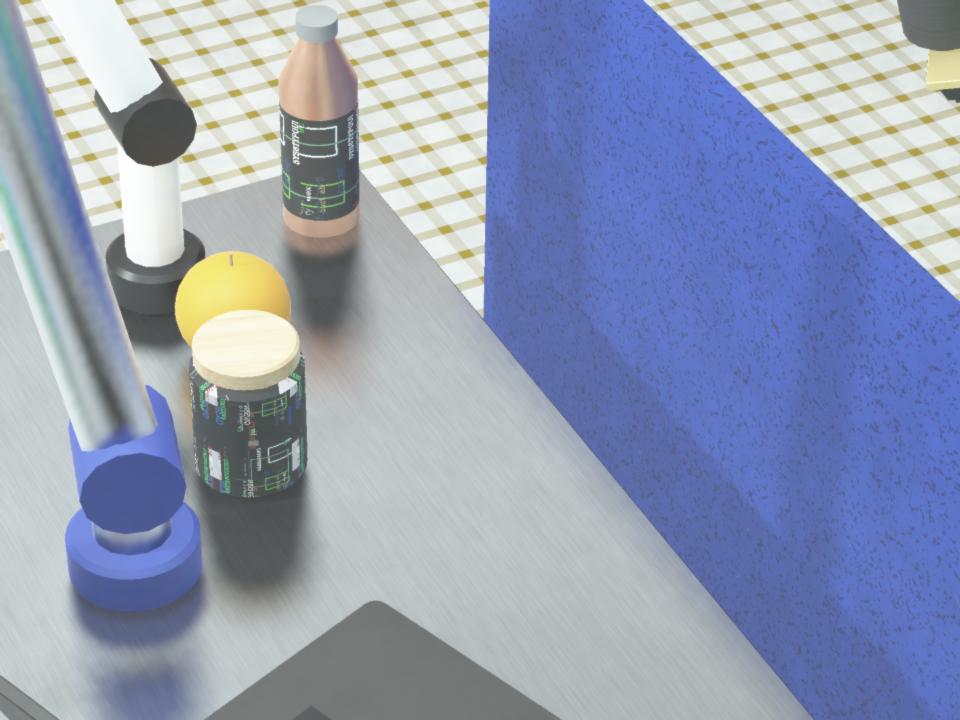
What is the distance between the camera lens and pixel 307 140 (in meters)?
2.01

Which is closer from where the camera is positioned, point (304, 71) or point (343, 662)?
point (343, 662)

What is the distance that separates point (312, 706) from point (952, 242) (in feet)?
6.29

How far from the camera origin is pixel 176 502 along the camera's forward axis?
1.71m

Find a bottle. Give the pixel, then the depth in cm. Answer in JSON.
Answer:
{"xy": [319, 129], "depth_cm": 200.4}

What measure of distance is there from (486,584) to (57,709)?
282 mm

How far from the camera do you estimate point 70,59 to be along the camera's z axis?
3724 millimetres

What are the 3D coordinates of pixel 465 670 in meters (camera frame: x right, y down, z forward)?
(-0.009, 0.189, 1.698)

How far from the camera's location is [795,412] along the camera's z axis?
187.3 centimetres

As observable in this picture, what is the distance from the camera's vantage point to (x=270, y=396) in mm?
1781

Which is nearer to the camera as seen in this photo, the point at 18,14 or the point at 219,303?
the point at 18,14

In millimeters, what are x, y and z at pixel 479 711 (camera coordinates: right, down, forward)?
(0, 210, 1672)

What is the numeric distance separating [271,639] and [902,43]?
7.383 feet

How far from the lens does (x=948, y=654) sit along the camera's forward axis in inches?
69.95

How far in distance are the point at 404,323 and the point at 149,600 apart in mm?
335

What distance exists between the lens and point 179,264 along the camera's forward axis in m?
1.98

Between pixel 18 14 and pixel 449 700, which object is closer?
pixel 18 14

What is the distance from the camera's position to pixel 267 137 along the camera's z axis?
11.768ft
